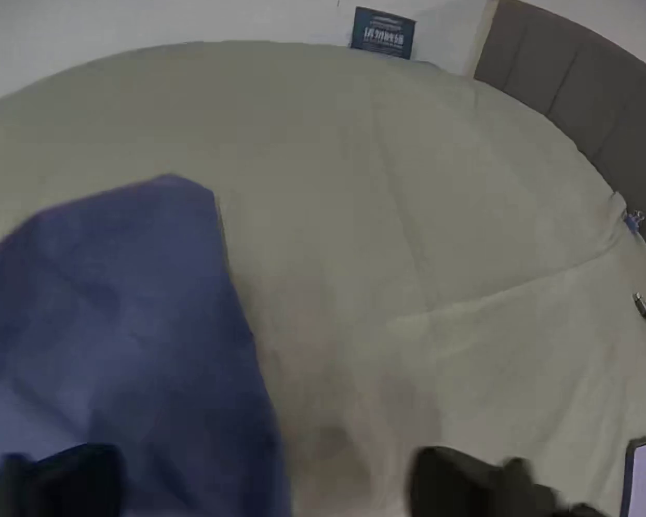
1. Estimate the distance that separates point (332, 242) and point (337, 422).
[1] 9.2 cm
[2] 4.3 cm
1
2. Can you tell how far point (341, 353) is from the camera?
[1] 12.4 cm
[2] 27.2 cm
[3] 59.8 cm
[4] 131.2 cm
1
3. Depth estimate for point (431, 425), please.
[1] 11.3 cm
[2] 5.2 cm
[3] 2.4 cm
1
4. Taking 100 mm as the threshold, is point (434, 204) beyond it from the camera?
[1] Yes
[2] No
1
